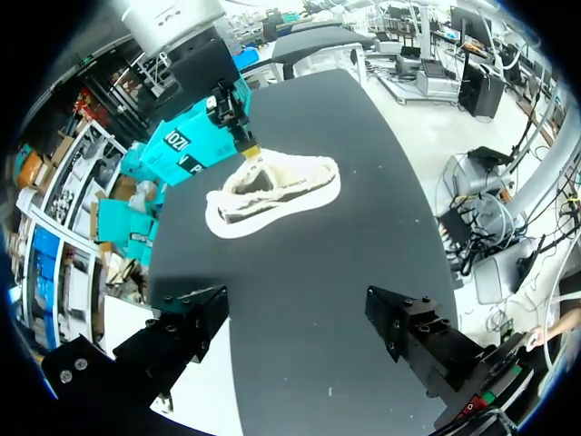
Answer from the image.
Query: Please tell me the depth of the point at x=192, y=187 as seen from the camera. Use cm. Just the number.
Result: 48.1
Query: Order the point at x=135, y=199 and the point at x=339, y=109 by distance to the camera: which is closest?
Result: point at x=339, y=109
Query: In three-dimensional space, how far apart are the point at x=281, y=142 and the point at x=339, y=109? Use cm. Just the number.
Result: 18.3
Query: Is the separation between the point at x=281, y=142 and the camera under 30 cm? (yes/no)
Result: No
Query: Can you tell how far the point at x=221, y=243 is from the camera? Use cm. Just the number.
Result: 36.7
Query: What's the depth of the point at x=286, y=118 in this frame? Use cm. Just the number.
Result: 47.8
Query: At what distance from the camera does the point at x=205, y=165 appear? Use cm. Just the number.
Result: 48.2
